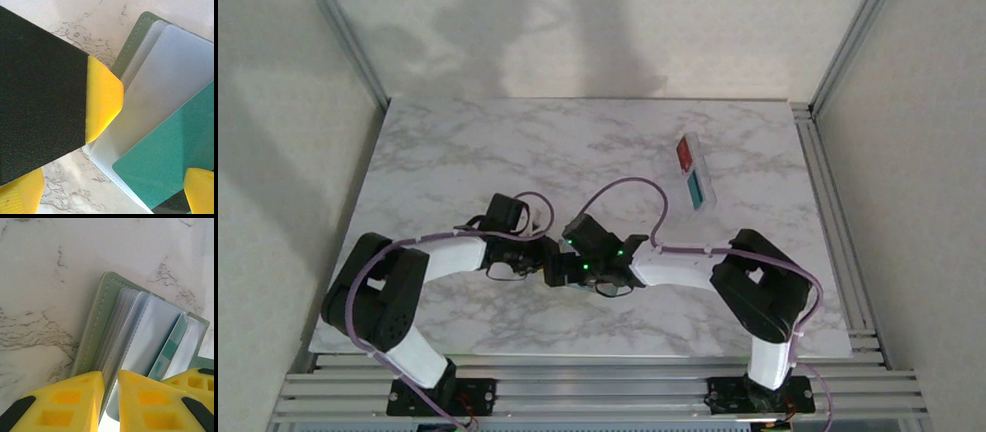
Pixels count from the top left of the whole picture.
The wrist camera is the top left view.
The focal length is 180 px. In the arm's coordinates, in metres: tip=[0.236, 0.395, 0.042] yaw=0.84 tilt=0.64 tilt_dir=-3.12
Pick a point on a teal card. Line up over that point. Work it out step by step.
Teal card: pixel (193, 134)
Spot straight below the gripper: (124, 169)
Error right in the image ≈ 0.038 m
Error up in the image ≈ 0.023 m
Image right, in the arm's axes = (cos(yaw), sin(yaw)) = (cos(0.84), sin(0.84)) = (0.667, 0.745)
Image up, in the arm's axes = (-sin(yaw), cos(yaw)) = (-0.745, 0.667)
Move = error right × image right + error up × image up = 0.038 × (0.667, 0.745) + 0.023 × (-0.745, 0.667) = (0.008, 0.044) m
Target = tip + move = (0.236, 0.395) + (0.008, 0.044) = (0.244, 0.439) m
Distance to move = √(0.008² + 0.044²) = 0.045 m
Lined up to begin with (within 0.02 m)? 0.045 ≥ 0.02, so no
